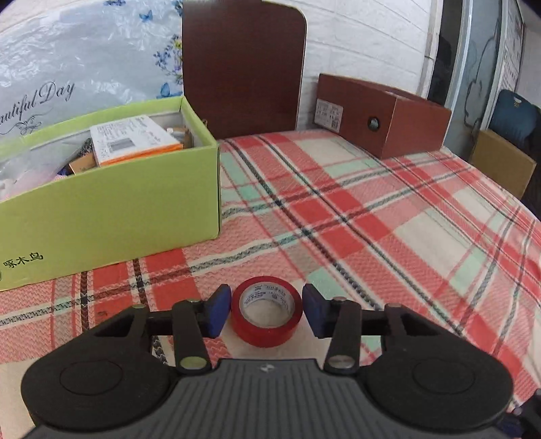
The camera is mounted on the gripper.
- the brown box at (382, 125) or pixel (91, 96) nearer to camera
= pixel (91, 96)
- Please report the distance between the lens and the red tape roll at (266, 316). In cm, please.
= 15.1
- Which sits further from the lens, the lime-green box at (112, 206) or the plaid tablecloth at (372, 216)?
= plaid tablecloth
- What depth does the camera see pixel (206, 27) at, in cm?
= 26.0
- how far is it the lime-green box at (112, 206) to the brown box at (382, 125)
In cm, please.
= 37.2
- Please compute the straight-line distance between the red tape roll at (266, 316) and the plaid tablecloth at (372, 216). In cm, please.
= 17.6
- depth of pixel (258, 163)
In cm, please.
= 31.8
